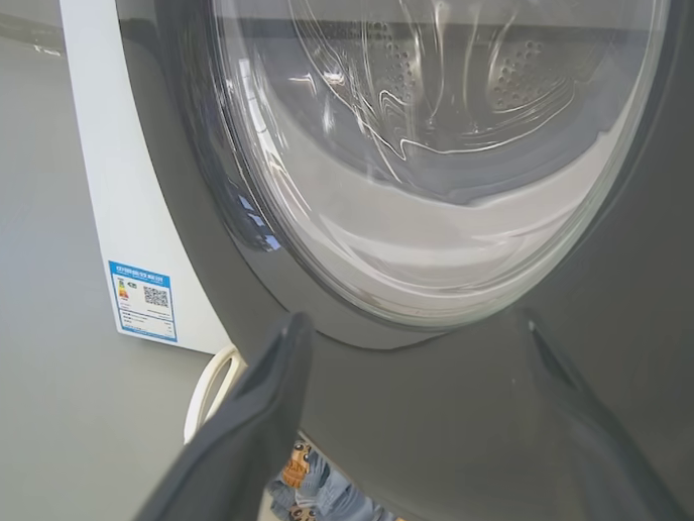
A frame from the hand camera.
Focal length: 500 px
How much distance lies between pixel (x=13, y=324) and pixel (x=133, y=245), point to point?
a) 22.0 cm
b) 12.1 cm
a)

How far apart, point to point, are pixel (x=336, y=515) and pixel (x=32, y=478)?
a) 28.6 cm
b) 53.2 cm
a)

please estimate depth for pixel (x=11, y=204)
a) 144.0 cm
b) 80.7 cm
b)

